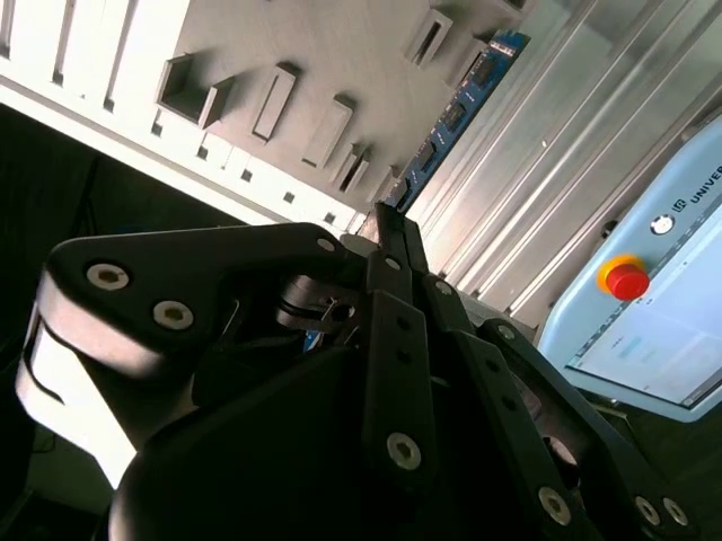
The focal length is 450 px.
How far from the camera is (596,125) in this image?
347mm

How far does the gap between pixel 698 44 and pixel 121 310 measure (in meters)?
0.41

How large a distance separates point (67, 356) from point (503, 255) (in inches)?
15.02

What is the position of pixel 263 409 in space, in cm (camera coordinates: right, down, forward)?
(-1.5, 2.2, 6.8)

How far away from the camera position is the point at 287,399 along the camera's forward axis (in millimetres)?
72

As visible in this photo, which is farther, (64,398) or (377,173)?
(377,173)

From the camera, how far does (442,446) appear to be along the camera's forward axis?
0.08 metres

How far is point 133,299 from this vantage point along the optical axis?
0.07 metres

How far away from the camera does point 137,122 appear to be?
0.36 m

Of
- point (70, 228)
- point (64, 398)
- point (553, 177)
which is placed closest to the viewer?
point (64, 398)

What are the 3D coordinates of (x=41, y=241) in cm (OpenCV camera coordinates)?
(-94.9, -7.5, 131.8)

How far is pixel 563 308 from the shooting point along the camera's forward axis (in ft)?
1.26

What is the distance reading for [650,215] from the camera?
13.29 inches

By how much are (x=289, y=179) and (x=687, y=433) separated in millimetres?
2361

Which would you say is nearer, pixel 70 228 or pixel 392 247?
pixel 392 247

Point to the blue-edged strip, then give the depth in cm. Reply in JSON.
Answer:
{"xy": [463, 107], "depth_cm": 15.6}

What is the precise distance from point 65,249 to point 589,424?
0.11m

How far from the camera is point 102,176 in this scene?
1197mm
